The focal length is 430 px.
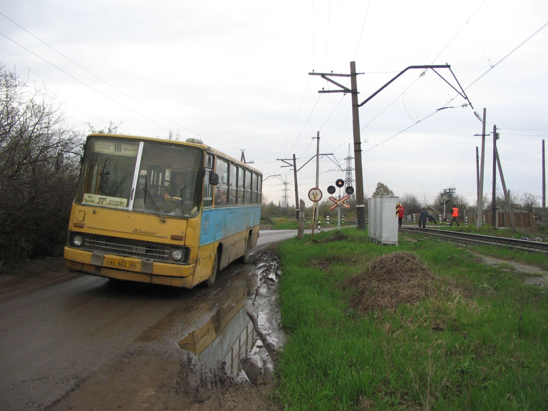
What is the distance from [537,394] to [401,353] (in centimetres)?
138

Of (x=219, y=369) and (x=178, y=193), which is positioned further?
(x=178, y=193)

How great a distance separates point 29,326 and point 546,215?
54952 mm

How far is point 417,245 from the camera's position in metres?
16.6

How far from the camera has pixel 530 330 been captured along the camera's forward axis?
16.9ft

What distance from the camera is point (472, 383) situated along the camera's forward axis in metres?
3.88

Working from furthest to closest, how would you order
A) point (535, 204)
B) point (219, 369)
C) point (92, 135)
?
point (535, 204), point (92, 135), point (219, 369)

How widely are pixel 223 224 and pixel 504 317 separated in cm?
576

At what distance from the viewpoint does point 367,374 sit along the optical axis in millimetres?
4080

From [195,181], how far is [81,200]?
2011 millimetres

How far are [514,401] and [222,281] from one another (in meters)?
7.65

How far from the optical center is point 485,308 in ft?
20.8

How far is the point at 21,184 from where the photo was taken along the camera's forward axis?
338 inches

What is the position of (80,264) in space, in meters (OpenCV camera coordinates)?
(-3.28, 1.00, 7.35)

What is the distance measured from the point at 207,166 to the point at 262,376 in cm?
439

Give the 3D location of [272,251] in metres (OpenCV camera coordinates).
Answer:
(-0.05, 1.83, 17.15)

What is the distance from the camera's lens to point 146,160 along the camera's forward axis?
25.1ft

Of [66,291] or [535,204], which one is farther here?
[535,204]

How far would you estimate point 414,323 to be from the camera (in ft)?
18.8

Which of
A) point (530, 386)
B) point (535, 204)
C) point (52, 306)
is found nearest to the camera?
point (530, 386)

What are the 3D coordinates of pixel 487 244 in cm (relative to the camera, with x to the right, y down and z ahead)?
(809, 149, 1644)

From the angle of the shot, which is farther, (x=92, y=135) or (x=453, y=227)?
(x=453, y=227)

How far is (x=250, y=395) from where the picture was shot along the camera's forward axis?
4.08 meters
